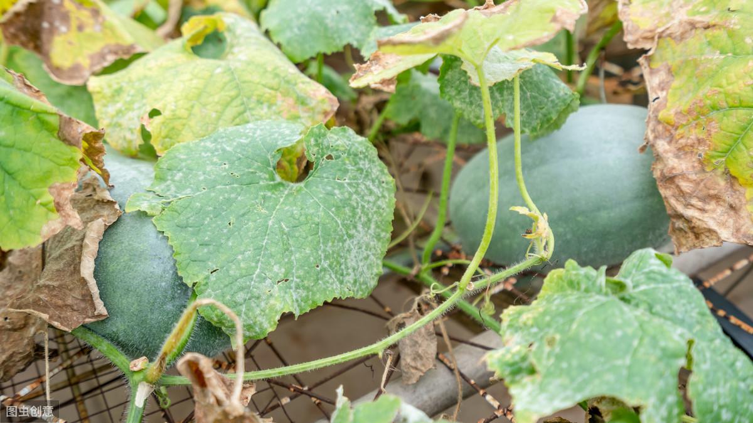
Say whether the yellow-green leaf blade @ (206, 90) sits closer to the lens than the green vine stem @ (492, 182) does.
[1] No
[2] Yes
Answer:
1
Which of the green wax gourd @ (570, 191) or point (745, 95) is the shorter distance from the camera?
[1] point (745, 95)
[2] the green wax gourd @ (570, 191)
Answer:
1
What's the camera's distance to point (609, 215)?
[1] 615 millimeters
[2] 873 millimeters
Answer:
2
Depth to point (383, 208), please.
[1] 245 millimeters
[2] 778 millimeters
[3] 437 millimeters
Answer:
2
Depth of point (706, 203) from the viewer?
[1] 788 millimeters
[2] 1388 millimeters
Answer:
1
Determine the distance from the green wax gourd @ (570, 191) to the yellow-green leaf blade @ (206, 90).
[1] 361 millimeters
[2] 196 millimeters
Answer:
1
